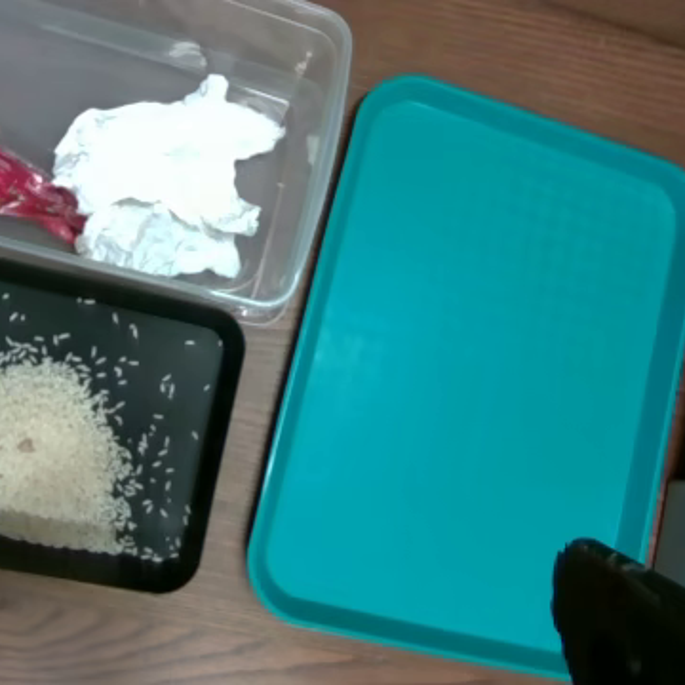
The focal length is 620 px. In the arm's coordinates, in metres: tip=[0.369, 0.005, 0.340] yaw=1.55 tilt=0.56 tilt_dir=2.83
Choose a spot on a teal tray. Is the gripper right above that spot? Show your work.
Teal tray: pixel (470, 434)
Spot straight below the gripper: (171, 430)
Error right in the picture ≈ 0.225 m
Error up in the picture ≈ -0.003 m
Picture right, in the arm's axes = (cos(yaw), sin(yaw)) = (cos(1.55), sin(1.55)) = (0.021, 1.000)
Picture up, in the arm's axes = (-sin(yaw), cos(yaw)) = (-1.000, 0.021)
Move = error right × picture right + error up × picture up = 0.225 × (0.021, 1.000) + (-0.003) × (-1.000, 0.021) = (0.008, 0.225) m
New position = tip + move = (0.369, 0.005) + (0.008, 0.225) = (0.377, 0.230) m
Length of the move = √(0.008² + 0.225²) = 0.225 m
Lined up (within 0.02 m)? 0.225 ≥ 0.02, so no
